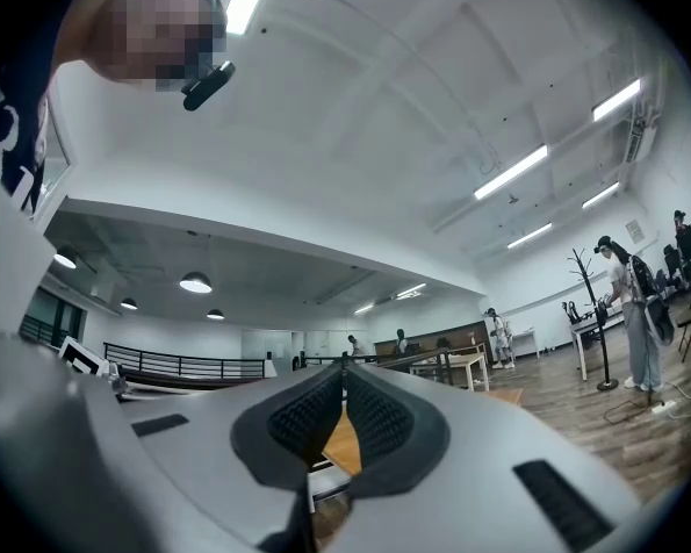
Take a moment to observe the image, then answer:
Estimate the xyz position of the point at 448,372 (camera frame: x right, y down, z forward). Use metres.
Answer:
(1.558, 1.440, 2.230)

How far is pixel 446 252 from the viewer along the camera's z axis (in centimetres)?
375.5

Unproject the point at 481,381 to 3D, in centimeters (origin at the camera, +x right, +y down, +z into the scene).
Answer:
(323.3, 248.8, 318.1)

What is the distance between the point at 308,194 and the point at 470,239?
450.6 cm

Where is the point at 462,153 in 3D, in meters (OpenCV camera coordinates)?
(1.900, -1.993, 2.204)

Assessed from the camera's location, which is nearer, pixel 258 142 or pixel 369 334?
pixel 258 142

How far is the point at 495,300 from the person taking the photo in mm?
4425

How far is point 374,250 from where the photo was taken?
219.6 centimetres

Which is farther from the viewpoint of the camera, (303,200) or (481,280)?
(481,280)

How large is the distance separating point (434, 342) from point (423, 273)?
178.20 inches

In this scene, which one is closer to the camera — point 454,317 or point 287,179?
point 287,179

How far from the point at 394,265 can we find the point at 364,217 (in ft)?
2.57

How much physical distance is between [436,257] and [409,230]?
0.82 meters

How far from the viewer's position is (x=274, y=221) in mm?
1558

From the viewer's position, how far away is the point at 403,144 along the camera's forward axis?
218.1cm

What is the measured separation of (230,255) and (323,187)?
132.49 inches

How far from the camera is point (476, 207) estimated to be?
9.824 feet

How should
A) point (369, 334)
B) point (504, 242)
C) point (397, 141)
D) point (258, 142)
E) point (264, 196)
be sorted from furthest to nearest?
point (369, 334) → point (504, 242) → point (397, 141) → point (258, 142) → point (264, 196)

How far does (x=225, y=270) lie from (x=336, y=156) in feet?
14.83

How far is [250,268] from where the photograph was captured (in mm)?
4800

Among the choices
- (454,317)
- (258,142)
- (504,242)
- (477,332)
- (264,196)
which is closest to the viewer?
(264,196)

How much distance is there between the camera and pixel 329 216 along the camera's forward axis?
6.529 feet

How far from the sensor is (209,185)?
1.32 meters
